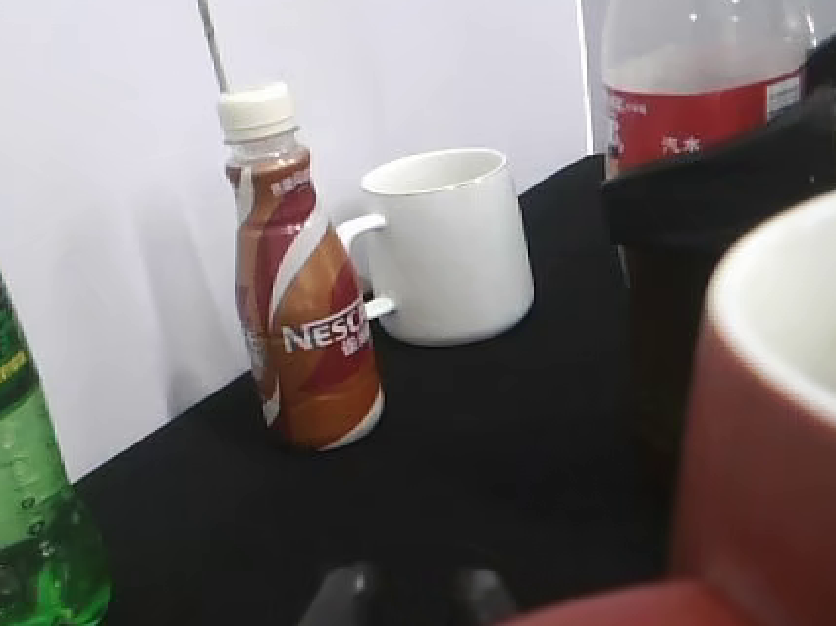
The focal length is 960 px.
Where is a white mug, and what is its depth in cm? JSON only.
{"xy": [450, 261], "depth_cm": 50.5}
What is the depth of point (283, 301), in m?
0.411
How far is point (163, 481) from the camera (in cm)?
43.6
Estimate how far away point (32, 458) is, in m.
0.325
